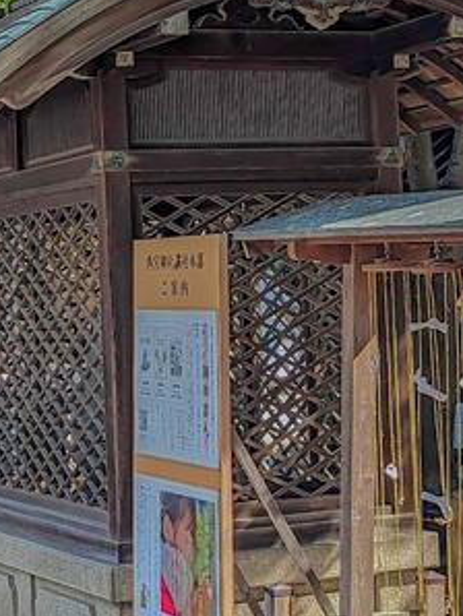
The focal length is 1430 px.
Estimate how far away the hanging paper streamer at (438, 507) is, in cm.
698.8
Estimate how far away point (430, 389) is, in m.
6.549
